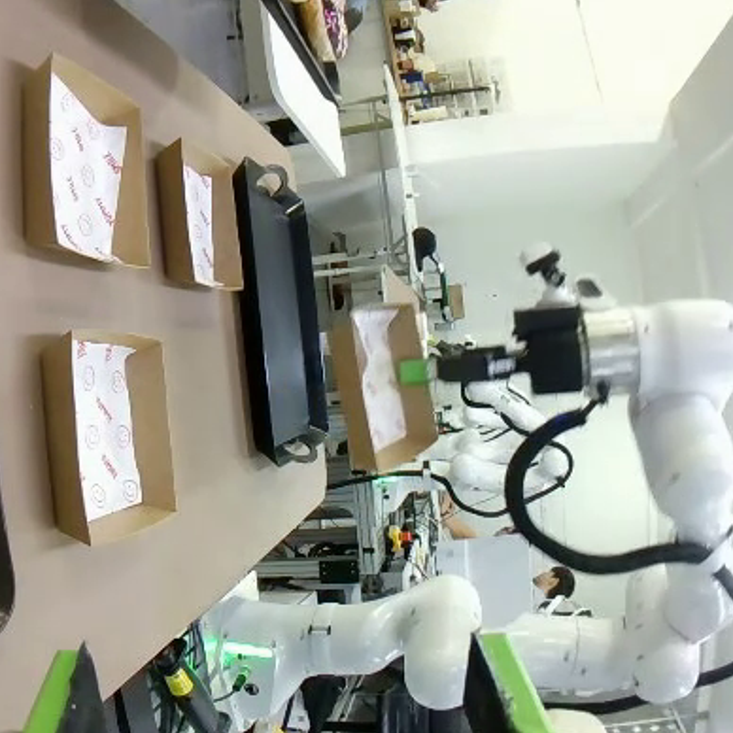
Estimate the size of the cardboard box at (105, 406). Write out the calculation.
Physical size ≈ 15.6 cm
Opposite edges: (99, 331), (117, 540)
Size in pixels = sqrt((117 - 99)^2 + (540 - 331)^2) = 210 px
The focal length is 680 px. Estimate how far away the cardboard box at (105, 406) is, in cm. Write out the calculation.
Depth = focal length * physical size / size in pixels = 680 * 15.6 / 210 = 50.5 cm
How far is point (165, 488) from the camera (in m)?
0.549
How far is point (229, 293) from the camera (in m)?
0.781
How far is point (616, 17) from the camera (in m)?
3.432
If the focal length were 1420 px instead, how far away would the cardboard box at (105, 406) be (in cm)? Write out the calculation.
Depth = focal length * physical size / size in pixels = 1420 * 15.6 / 210 = 105.5 cm
